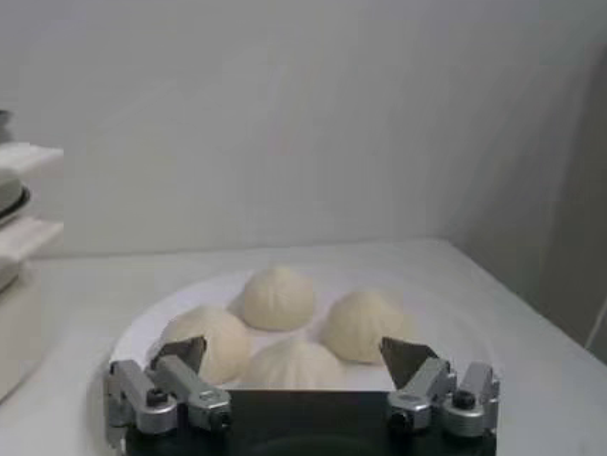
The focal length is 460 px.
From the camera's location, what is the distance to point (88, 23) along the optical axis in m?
0.54

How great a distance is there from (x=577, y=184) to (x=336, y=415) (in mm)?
690

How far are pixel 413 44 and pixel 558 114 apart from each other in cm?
23.2

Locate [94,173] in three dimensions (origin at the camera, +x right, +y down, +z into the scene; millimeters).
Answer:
(-279, -73, 599)

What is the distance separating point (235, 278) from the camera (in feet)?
1.74

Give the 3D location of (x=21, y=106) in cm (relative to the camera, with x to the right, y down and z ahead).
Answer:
(-35.4, -15.2, 56.0)

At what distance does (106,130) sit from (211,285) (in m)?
0.26

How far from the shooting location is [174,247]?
64.9 cm

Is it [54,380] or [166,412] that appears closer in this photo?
[166,412]

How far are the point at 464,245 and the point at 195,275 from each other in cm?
40.6

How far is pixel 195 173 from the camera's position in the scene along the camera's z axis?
618 millimetres

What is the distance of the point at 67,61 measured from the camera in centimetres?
54.9

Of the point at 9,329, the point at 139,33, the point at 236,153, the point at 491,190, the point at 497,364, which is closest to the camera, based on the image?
the point at 9,329

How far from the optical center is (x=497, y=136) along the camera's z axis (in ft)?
2.17

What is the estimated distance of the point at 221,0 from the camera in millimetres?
550

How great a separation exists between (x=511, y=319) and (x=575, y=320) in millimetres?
369

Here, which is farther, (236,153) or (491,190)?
(491,190)

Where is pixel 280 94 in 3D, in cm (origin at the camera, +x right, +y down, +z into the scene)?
(-3.0, -17.2, 59.8)

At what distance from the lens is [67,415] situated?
1.128 feet

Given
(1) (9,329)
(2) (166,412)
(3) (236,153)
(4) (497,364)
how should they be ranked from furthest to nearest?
(3) (236,153) → (4) (497,364) → (1) (9,329) → (2) (166,412)

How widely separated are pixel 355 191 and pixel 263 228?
0.14 m

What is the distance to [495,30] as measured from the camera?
608 millimetres

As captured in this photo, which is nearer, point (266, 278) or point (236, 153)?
point (266, 278)
